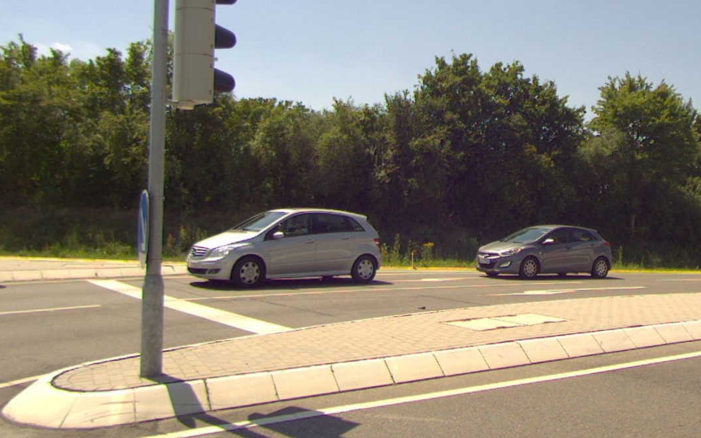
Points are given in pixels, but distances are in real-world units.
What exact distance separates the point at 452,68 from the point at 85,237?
19.9 meters

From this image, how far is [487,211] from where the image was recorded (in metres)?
35.1

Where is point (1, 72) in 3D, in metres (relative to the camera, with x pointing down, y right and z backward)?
(-6.37, -15.44, -31.59)

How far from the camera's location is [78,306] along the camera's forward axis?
10.2 meters

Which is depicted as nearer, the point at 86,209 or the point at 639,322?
the point at 639,322

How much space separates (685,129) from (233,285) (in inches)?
1240

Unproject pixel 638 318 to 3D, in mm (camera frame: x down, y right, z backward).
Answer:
(1163, 3488, -7534)

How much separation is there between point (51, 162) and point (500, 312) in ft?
102

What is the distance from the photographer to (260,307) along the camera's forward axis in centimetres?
1001

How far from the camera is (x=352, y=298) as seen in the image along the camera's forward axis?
36.5 ft

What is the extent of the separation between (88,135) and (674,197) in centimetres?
3231

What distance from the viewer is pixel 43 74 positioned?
32.6m

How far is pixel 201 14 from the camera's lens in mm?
5465

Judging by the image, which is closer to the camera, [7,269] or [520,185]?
[7,269]

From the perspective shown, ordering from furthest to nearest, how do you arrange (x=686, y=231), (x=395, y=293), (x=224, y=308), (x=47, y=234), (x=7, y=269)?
1. (x=686, y=231)
2. (x=47, y=234)
3. (x=7, y=269)
4. (x=395, y=293)
5. (x=224, y=308)

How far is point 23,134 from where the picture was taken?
106 ft

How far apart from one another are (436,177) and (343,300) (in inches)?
905

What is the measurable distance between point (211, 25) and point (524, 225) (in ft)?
105

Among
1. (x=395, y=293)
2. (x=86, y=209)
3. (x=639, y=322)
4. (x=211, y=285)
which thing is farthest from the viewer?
(x=86, y=209)

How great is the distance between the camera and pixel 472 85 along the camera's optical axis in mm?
36195

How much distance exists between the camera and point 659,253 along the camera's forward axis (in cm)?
3492

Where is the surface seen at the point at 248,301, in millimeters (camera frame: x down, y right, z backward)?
(1235, -1548, -10547)

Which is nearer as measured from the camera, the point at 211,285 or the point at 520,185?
the point at 211,285
